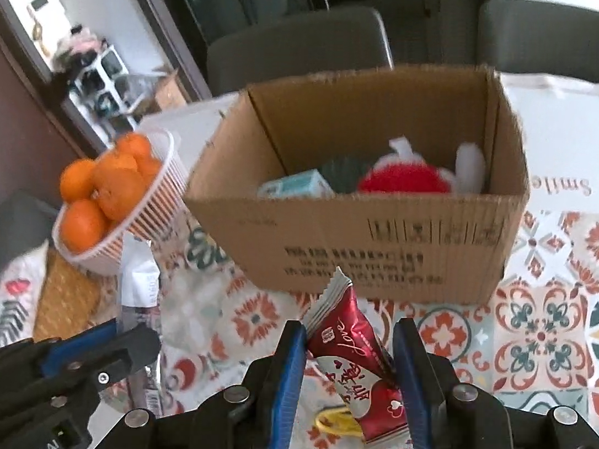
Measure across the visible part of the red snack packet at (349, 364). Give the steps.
Physical size ~ 2.2 cm
Edge pixels: (327, 376), (383, 348)
Apparent size = sqrt((383 - 327)**2 + (376 - 348)**2) = 63 px
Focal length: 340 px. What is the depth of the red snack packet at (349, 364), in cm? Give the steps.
Distance = focal length * physical size / apparent size = 340 * 2.2 / 63 = 11.9 cm
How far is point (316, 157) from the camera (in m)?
0.366
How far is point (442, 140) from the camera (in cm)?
31.4
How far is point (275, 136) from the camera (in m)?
0.349
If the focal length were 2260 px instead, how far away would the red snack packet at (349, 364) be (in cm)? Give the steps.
Distance = focal length * physical size / apparent size = 2260 * 2.2 / 63 = 78.9 cm
